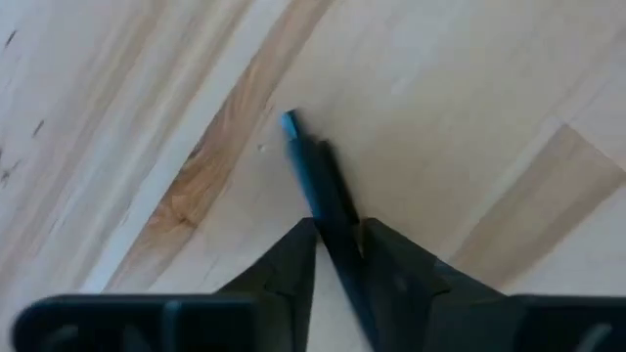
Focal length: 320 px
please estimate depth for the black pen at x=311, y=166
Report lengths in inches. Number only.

3.7

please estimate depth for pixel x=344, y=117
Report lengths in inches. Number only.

3.8

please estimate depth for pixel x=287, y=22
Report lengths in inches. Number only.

3.6

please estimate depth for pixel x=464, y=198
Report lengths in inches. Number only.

4.0

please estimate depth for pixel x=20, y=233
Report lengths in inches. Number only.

4.0

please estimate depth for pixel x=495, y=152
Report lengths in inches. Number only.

3.9

